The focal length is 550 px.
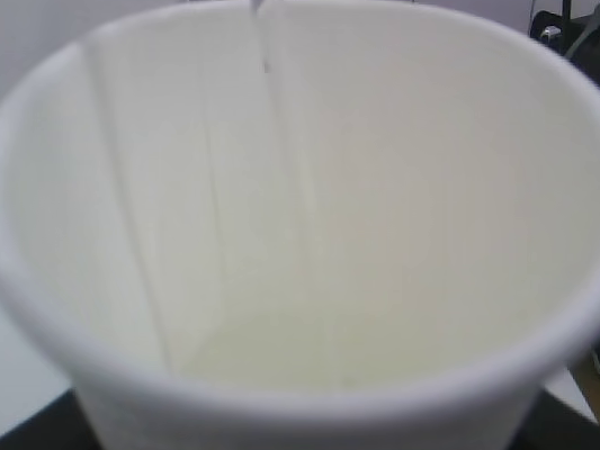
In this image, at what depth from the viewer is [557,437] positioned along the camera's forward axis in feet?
0.221

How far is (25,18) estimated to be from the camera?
66.3 centimetres

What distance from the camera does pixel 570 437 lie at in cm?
6.7

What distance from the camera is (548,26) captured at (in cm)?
92.1
